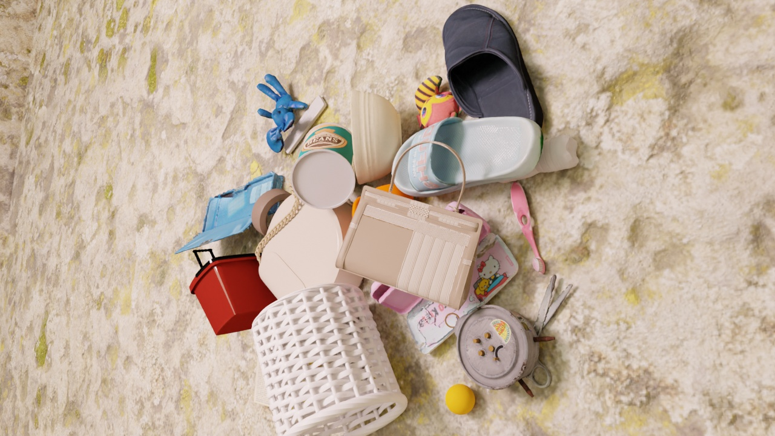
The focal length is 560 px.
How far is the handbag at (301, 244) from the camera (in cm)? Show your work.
Edges: (260, 277), (362, 278)
Actual size across the view ~ 17.6 cm
Apparent size = sqrt((362 - 260)**2 + (278 - 277)**2) = 102 px
Depth = focal length * actual size / apparent size = 560 * 17.6 / 102 = 96.6 cm
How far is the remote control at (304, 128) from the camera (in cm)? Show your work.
Edges: (323, 97), (284, 150)
Actual size across the view ~ 12.9 cm
Apparent size = sqrt((323 - 284)**2 + (150 - 97)**2) = 66 px
Depth = focal length * actual size / apparent size = 560 * 12.9 / 66 = 109.5 cm
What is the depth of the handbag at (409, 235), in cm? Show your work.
Edges: (445, 143), (394, 288)
Actual size across the view ~ 20.2 cm
Apparent size = sqrt((445 - 394)**2 + (288 - 143)**2) = 154 px
Depth = focal length * actual size / apparent size = 560 * 20.2 / 154 = 73.5 cm
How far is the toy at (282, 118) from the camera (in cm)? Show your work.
Edges: (302, 101), (273, 150)
Actual size across the view ~ 11.5 cm
Apparent size = sqrt((302 - 273)**2 + (150 - 101)**2) = 57 px
Depth = focal length * actual size / apparent size = 560 * 11.5 / 57 = 113.0 cm
